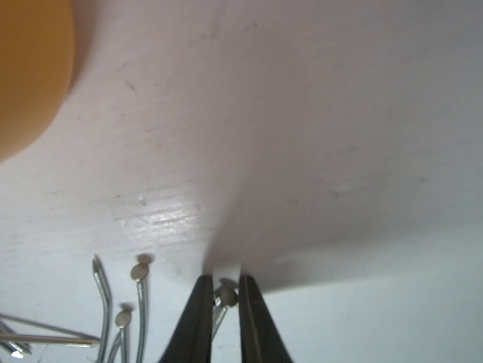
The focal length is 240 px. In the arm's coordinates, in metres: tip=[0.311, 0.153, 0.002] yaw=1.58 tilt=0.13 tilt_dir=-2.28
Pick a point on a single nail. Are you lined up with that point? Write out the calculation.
Single nail: at (226, 297)
Spot straight below the gripper: (226, 288)
Offset right in the image ≈ 0.001 m
Offset up in the image ≈ 0.003 m
Image right, in the arm's axes = (cos(yaw), sin(yaw)) = (cos(1.58), sin(1.58)) = (-0.009, 1.000)
Image up, in the arm's axes = (-sin(yaw), cos(yaw)) = (-1.000, -0.009)
Move = offset right · image right + offset up · image up = 0.001 · (-0.009, 1.000) + 0.003 · (-1.000, -0.009) = (-0.003, 0.001) m
Target = tip + move = (0.311, 0.153) + (-0.003, 0.001) = (0.308, 0.154) m
Length of the move = √((-0.003)² + 0.001²) = 0.003 m
Lined up (within 0.02 m)? 0.003 < 0.02, so yes
